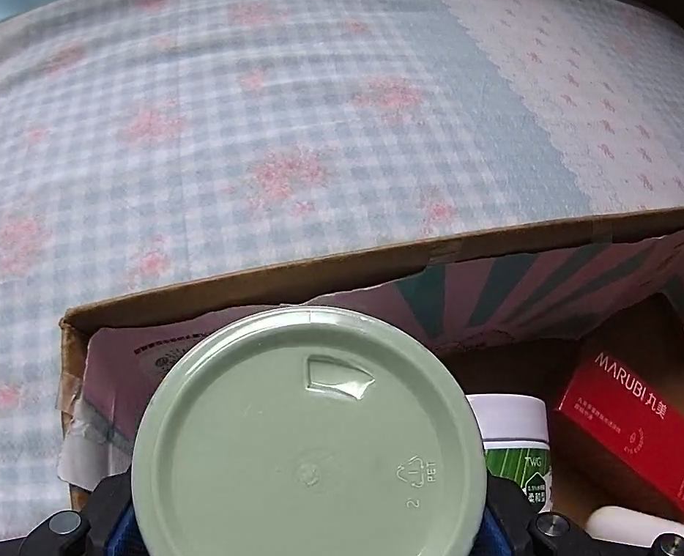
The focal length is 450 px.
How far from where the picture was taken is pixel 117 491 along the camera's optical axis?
8.1cm

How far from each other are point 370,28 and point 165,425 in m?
0.39

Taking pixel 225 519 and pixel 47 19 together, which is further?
pixel 47 19

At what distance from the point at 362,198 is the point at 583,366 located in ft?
0.51

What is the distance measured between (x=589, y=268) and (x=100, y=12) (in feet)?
1.62

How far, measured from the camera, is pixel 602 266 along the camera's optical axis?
0.16 metres

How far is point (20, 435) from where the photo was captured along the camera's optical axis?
6.86 inches

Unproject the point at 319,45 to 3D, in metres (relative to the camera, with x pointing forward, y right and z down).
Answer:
(0.348, -0.016, -0.200)

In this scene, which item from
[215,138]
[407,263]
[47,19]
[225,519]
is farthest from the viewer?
[47,19]

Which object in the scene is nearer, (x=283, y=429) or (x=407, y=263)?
(x=283, y=429)

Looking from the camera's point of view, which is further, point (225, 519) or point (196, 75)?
point (196, 75)

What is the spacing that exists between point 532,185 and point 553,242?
0.540ft

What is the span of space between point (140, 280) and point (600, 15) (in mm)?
659

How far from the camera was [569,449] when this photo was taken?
7.23 inches

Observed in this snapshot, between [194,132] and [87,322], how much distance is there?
20.8 centimetres

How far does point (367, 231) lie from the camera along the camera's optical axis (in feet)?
0.83

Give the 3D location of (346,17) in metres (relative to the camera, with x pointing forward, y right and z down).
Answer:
(0.378, 0.009, -0.249)

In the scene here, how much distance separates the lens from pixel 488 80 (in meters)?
0.34

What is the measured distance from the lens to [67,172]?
26.3cm

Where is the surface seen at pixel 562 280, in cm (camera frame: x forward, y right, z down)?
(16.7, 8.9, -0.1)

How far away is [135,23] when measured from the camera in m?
0.36

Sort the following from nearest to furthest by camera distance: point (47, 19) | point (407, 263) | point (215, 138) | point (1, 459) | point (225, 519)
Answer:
point (225, 519), point (407, 263), point (1, 459), point (215, 138), point (47, 19)

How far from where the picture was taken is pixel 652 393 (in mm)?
175
